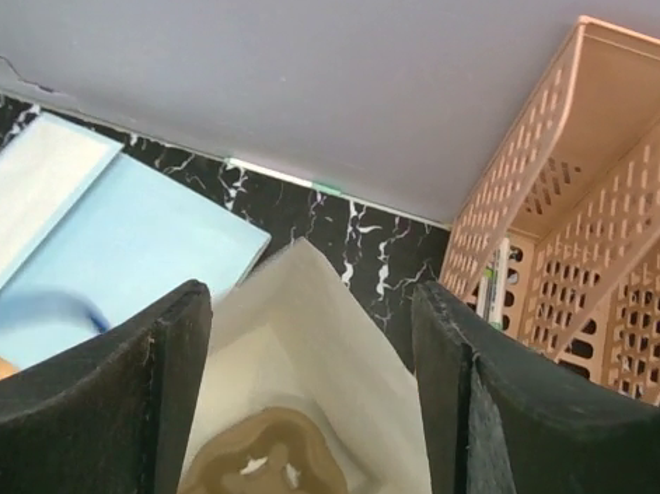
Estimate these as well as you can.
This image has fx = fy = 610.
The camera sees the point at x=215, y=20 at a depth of 46 cm.
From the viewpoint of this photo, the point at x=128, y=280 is 53 cm away.
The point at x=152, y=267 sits 54 cm from the camera.
